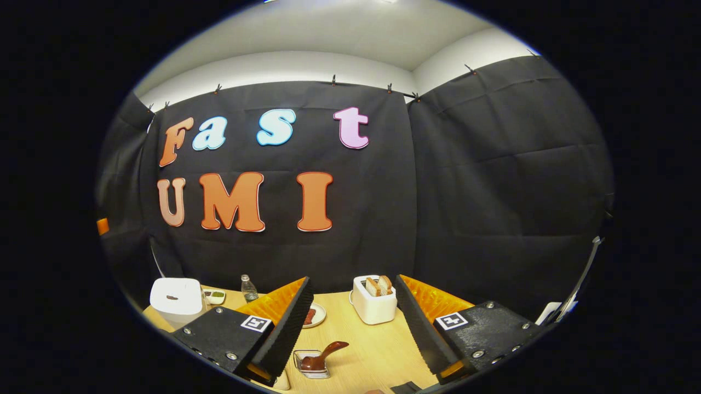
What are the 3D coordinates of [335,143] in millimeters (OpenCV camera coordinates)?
(-80, -323, 839)

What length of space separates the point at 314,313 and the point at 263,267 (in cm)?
36.5

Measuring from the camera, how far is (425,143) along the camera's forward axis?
0.908 meters

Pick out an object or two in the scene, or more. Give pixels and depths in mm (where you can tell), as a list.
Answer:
- small clear chopstick holder [317,375]
- boxy white toaster [373,305]: 471 mm

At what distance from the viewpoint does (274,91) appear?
2.453ft

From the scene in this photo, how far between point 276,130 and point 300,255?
2.333ft

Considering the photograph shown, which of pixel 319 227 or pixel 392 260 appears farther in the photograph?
pixel 392 260

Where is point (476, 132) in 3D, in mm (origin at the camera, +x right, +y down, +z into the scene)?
(581, -357, 604)

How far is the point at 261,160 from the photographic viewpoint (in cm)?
74.0

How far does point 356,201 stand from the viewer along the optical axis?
85.8cm

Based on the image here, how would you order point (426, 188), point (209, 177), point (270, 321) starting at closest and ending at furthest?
1. point (270, 321)
2. point (209, 177)
3. point (426, 188)

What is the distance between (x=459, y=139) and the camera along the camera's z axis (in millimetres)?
703

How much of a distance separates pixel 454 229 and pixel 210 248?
4.033 ft

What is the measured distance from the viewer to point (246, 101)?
703 mm

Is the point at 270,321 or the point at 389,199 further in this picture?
the point at 389,199

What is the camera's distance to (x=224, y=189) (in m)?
0.685

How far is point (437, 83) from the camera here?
4.116 feet

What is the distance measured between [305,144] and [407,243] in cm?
80.7
